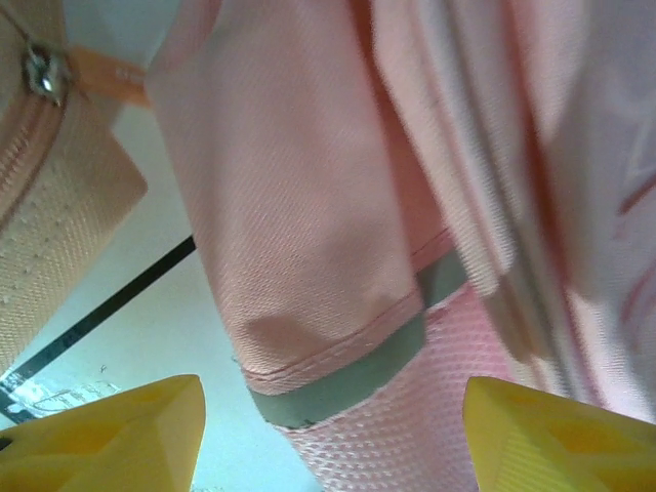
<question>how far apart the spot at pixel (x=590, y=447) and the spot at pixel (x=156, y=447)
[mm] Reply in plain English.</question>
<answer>A straight line from the spot at pixel (x=590, y=447) to the spot at pixel (x=156, y=447) would be 77 mm long.</answer>
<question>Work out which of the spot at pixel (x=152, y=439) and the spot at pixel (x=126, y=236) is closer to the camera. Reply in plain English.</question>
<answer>Of the spot at pixel (x=126, y=236) and the spot at pixel (x=152, y=439), the one nearer the lens is the spot at pixel (x=152, y=439).</answer>
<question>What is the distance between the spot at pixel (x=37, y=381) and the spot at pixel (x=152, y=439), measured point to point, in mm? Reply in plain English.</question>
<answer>distance from the spot at pixel (x=37, y=381) to the spot at pixel (x=152, y=439) is roughly 50 mm</answer>
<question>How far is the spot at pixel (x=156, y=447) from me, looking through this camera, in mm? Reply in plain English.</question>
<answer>Measured from the camera, the spot at pixel (x=156, y=447) is 77 mm away.</answer>
